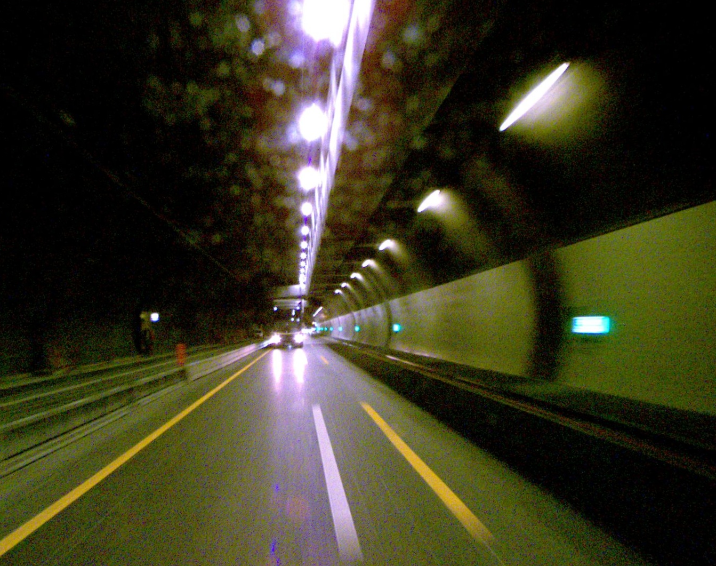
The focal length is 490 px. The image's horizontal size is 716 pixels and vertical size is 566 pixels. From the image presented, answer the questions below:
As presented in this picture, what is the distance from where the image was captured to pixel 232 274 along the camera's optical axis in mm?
46570

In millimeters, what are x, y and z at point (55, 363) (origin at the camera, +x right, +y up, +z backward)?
(-13185, -3425, -19403)

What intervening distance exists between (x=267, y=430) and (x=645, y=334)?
6.65 meters

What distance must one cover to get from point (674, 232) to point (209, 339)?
53019 mm

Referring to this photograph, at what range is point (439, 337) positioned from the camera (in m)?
20.9

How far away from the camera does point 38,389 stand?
13.9 metres

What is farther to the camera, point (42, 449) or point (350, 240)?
point (350, 240)

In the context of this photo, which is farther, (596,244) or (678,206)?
(596,244)

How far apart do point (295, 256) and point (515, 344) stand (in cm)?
3065

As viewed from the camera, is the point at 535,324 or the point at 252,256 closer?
the point at 535,324

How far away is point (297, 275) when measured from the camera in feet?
187

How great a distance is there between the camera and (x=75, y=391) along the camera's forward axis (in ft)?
43.7

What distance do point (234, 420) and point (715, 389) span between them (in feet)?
24.3

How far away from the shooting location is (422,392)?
12321mm

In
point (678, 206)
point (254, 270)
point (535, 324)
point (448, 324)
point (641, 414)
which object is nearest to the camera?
point (678, 206)

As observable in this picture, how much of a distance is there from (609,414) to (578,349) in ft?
7.45

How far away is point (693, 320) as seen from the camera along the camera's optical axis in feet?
26.2

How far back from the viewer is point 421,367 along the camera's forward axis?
18941 millimetres

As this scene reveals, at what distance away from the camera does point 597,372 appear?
10005 millimetres

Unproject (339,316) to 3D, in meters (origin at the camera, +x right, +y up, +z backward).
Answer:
(-3.06, -5.01, -71.34)

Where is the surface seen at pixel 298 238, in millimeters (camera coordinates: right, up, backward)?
(-4153, 2954, -32718)

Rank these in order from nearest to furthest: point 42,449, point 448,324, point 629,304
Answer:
point 42,449, point 629,304, point 448,324

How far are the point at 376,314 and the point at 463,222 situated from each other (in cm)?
2317
